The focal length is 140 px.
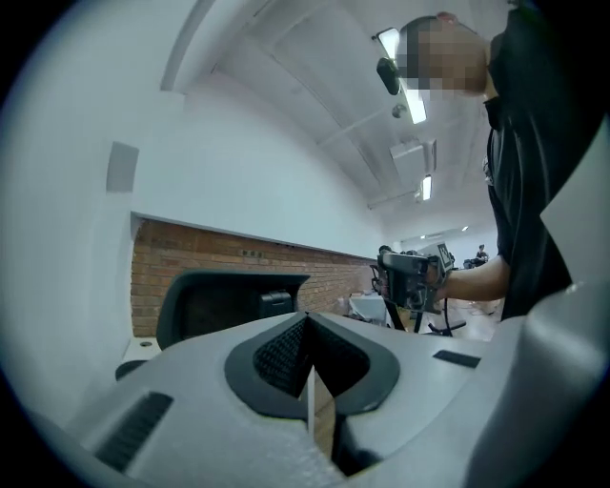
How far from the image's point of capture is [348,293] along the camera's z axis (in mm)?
2187

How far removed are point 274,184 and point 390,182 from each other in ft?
10.479

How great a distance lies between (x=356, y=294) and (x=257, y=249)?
185.9 cm

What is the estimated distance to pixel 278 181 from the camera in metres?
1.321

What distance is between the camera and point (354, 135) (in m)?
2.074

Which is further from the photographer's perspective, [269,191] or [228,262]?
[269,191]

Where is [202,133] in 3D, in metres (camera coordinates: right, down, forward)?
(-0.747, -0.788, 0.773)

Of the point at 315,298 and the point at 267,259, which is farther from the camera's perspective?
the point at 315,298

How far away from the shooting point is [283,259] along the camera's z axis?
4.395 feet

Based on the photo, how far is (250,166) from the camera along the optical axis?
3.568ft

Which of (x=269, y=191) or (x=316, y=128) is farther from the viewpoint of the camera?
(x=316, y=128)

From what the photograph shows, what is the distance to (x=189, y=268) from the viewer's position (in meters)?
0.753

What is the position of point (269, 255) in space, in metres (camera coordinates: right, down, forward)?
(-0.310, 0.125, 1.229)

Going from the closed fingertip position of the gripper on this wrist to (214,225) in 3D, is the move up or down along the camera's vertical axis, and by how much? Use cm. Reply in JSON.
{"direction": "up", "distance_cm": 15.7}

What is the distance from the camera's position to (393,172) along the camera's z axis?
9.236 feet

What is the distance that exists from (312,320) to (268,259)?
1170 millimetres

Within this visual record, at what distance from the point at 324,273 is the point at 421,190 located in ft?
10.151

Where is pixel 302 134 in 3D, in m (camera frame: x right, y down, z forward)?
(-0.032, -1.541, 1.802)

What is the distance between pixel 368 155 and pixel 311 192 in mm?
1791

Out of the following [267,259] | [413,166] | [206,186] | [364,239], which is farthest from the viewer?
[364,239]

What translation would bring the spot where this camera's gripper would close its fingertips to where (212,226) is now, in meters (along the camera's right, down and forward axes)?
(-0.593, -0.149, 0.707)

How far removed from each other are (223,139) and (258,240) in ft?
2.882

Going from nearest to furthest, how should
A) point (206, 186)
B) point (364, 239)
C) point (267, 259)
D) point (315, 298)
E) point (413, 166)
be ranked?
point (206, 186) < point (267, 259) < point (315, 298) < point (413, 166) < point (364, 239)

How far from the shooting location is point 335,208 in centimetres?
213.3

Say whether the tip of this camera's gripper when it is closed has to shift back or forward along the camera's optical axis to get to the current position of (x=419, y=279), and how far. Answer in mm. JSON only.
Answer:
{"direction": "forward", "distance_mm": 132}

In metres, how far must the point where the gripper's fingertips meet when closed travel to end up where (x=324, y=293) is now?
1.737

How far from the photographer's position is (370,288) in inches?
119.00
